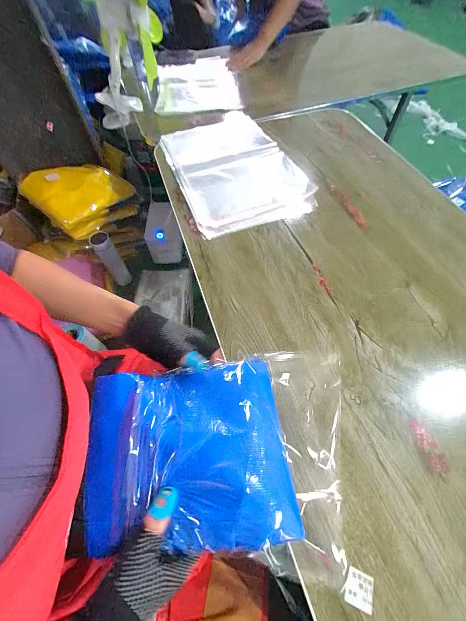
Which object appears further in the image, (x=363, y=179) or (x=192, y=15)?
(x=192, y=15)

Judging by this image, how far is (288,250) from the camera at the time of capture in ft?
1.736

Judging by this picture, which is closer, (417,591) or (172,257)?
(417,591)

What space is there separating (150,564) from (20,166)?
1.121m

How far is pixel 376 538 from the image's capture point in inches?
12.04

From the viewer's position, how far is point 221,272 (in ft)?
1.652

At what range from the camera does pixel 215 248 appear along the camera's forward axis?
534 mm

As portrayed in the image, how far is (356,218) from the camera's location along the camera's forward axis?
0.573 m

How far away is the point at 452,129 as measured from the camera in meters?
1.653

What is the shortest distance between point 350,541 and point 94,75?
1471mm

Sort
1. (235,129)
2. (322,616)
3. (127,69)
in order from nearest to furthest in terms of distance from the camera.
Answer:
(322,616)
(235,129)
(127,69)

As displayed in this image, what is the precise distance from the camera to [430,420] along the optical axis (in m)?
0.370

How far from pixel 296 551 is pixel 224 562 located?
12.7cm

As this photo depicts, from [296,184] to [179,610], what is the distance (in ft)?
2.464

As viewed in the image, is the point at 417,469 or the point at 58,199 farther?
the point at 58,199

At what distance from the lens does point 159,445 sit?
28.8 cm

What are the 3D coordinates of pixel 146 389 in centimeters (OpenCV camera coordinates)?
(-10.2, 9.4, 31.5)

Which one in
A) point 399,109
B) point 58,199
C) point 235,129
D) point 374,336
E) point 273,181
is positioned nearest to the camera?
point 374,336

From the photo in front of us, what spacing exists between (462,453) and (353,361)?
0.559 ft

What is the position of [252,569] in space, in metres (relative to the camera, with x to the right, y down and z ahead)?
(0.027, 0.350, 0.359)

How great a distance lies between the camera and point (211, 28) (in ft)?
4.561

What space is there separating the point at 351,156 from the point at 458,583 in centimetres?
78.7

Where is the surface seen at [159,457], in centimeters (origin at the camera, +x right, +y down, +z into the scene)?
(-7.7, 15.6, 28.2)
